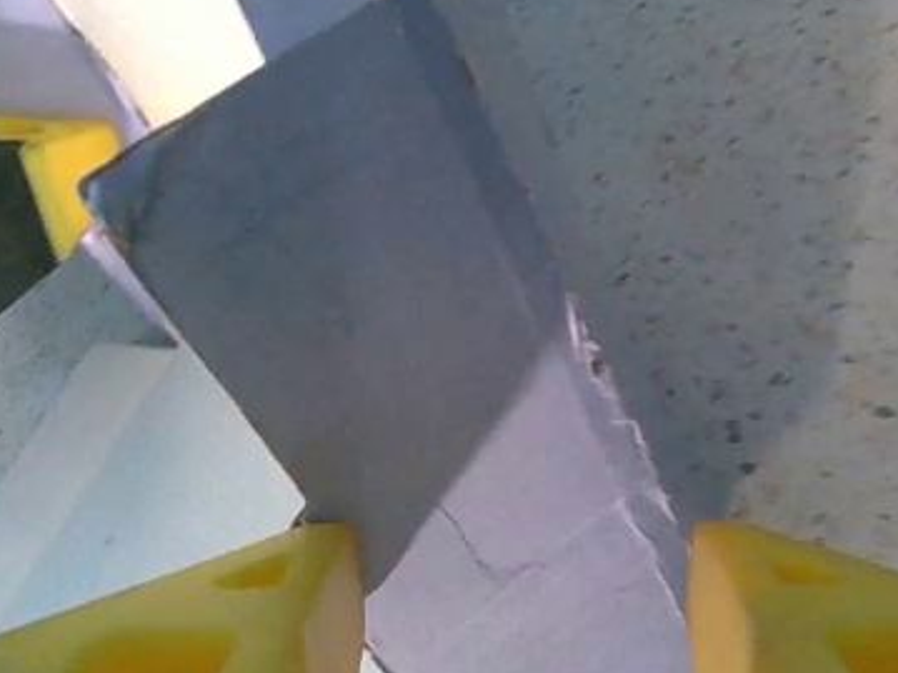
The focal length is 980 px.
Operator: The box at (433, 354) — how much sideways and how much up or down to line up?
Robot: 0.3 inches to the left / 0.8 inches up
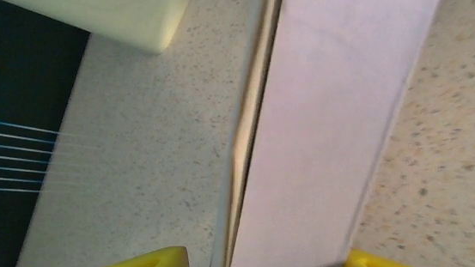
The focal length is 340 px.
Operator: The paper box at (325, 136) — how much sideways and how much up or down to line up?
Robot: 0.5 inches to the right / 1.6 inches up
